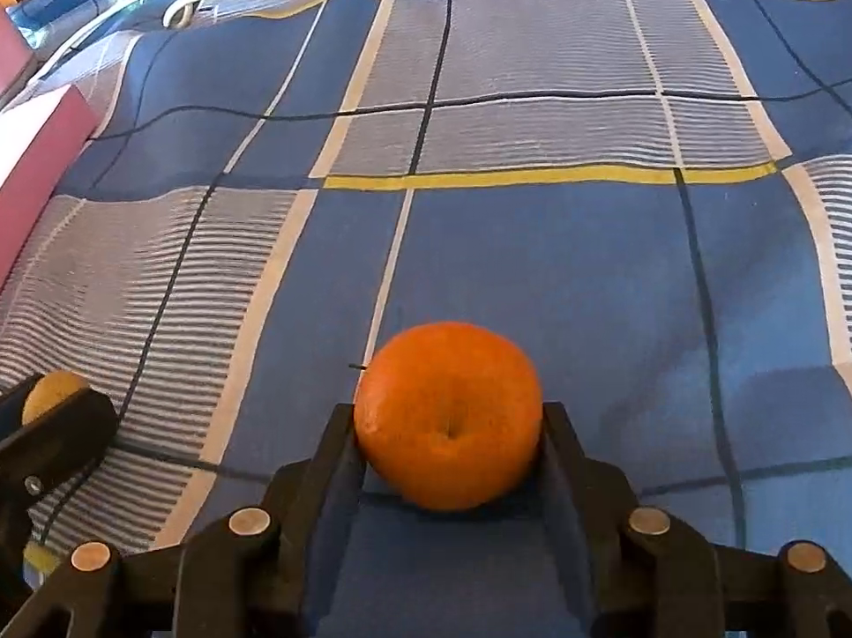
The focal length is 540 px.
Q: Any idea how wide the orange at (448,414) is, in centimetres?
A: 3.9
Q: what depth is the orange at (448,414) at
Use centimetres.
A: 10.1
